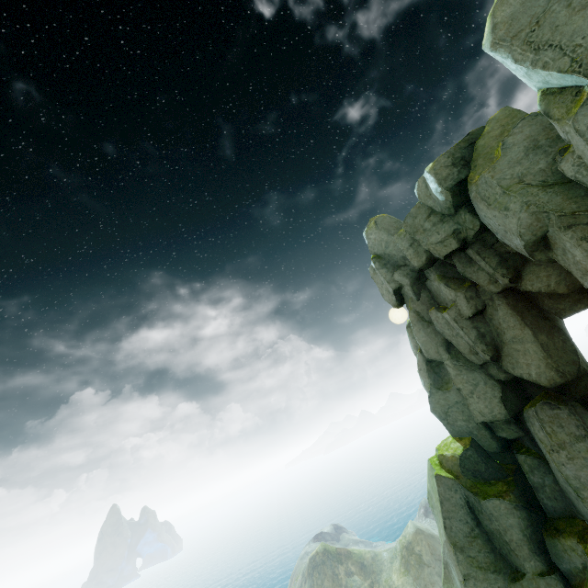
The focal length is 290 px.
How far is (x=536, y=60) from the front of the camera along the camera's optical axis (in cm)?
675

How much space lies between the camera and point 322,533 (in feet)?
192

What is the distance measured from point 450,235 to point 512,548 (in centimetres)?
1330

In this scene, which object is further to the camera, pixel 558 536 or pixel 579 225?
pixel 558 536

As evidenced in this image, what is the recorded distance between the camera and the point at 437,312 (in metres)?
15.1

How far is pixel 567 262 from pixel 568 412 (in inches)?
277

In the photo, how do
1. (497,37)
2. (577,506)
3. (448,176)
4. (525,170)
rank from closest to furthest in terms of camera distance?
(497,37)
(525,170)
(448,176)
(577,506)

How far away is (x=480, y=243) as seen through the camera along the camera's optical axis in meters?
12.0

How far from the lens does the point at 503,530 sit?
12477 mm

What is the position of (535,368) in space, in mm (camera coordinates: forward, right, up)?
(12141, 9959, -3092)

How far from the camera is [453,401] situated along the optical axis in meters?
15.6

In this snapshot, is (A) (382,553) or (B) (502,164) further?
(A) (382,553)

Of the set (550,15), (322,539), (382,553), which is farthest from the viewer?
(322,539)

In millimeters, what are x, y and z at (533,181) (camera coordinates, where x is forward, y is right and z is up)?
(8602, 7002, 3293)

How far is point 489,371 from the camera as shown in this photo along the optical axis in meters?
14.0

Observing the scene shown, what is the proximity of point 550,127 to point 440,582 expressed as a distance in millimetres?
48752

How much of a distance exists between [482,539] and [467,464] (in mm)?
2920

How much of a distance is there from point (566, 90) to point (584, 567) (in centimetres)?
1591

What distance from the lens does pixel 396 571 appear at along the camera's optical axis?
1533 inches

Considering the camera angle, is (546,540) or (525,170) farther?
(546,540)

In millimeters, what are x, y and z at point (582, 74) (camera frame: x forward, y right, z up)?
(6043, 5939, 4504)

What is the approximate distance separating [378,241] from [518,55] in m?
11.8

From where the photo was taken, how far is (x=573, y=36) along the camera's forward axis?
20.3 ft
